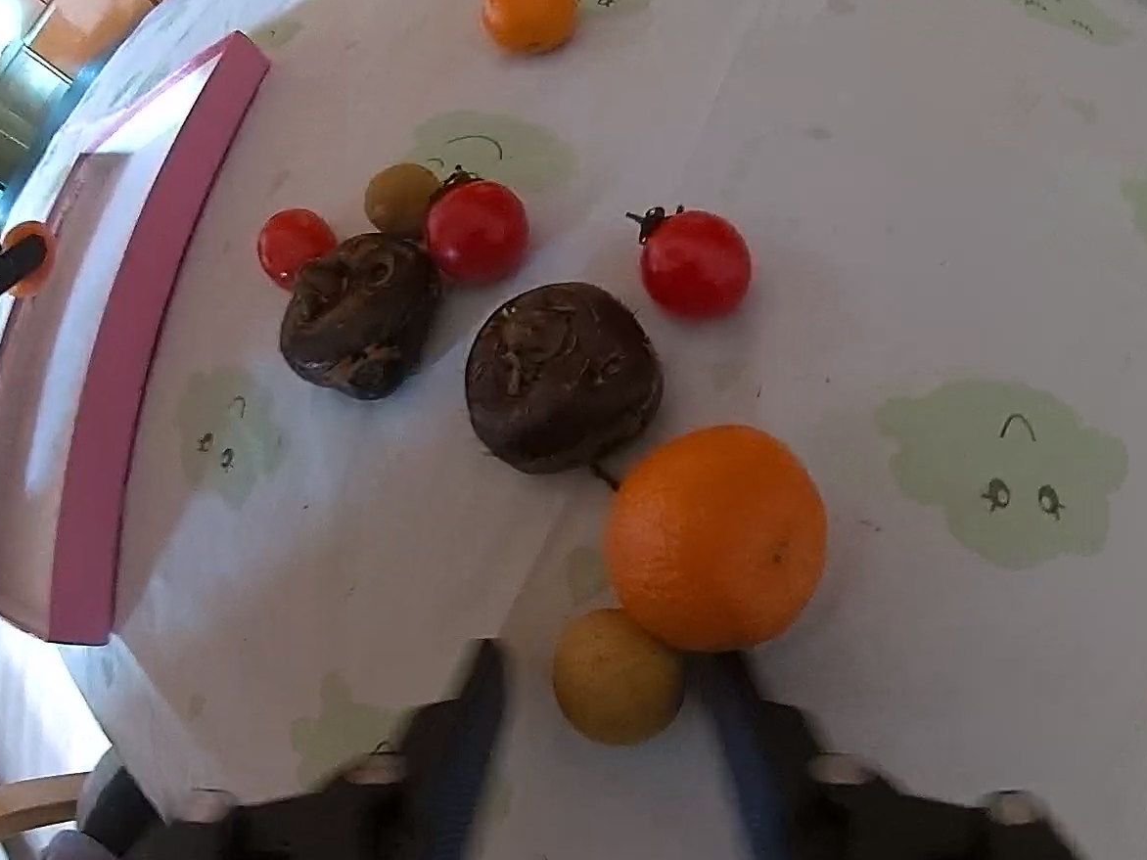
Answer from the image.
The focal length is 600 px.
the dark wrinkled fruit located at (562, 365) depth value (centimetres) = 13.2
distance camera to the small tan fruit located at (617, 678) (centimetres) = 10.6
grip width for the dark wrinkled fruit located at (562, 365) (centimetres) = 4.5
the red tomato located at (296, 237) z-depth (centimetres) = 16.6
